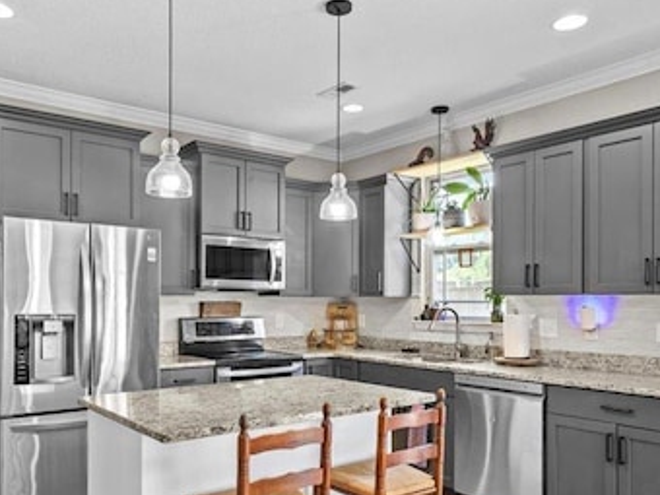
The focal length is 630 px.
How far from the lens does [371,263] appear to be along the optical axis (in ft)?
17.4

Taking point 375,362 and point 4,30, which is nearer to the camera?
point 4,30

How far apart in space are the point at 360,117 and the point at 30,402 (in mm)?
3137

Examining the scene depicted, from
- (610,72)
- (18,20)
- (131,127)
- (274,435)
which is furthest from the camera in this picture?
(131,127)

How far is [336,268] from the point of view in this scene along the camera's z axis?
216 inches

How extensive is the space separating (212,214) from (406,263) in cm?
165

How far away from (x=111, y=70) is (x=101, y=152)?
530 mm

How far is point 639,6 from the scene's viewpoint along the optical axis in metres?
3.23

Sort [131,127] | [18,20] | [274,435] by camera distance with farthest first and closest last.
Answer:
[131,127] → [18,20] → [274,435]

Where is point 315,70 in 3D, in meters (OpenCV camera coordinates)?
(-0.10, -1.09, 4.04)

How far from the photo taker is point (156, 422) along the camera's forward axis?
2.05 meters

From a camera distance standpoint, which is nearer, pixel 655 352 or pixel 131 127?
pixel 655 352

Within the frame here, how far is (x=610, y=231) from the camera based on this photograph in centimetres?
364

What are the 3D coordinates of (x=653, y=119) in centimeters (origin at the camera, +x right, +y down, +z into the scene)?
(170, -66, 348)

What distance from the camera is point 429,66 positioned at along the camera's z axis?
4006mm

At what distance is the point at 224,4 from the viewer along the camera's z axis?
3.15m

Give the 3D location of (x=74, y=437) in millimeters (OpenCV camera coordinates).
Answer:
(-1500, 1119, 3534)

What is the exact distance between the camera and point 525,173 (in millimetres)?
4101

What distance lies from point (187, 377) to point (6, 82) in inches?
89.1

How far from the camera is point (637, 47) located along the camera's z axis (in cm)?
371

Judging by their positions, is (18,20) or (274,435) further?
(18,20)

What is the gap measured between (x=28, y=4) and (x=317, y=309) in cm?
348

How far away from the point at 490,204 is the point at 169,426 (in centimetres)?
330
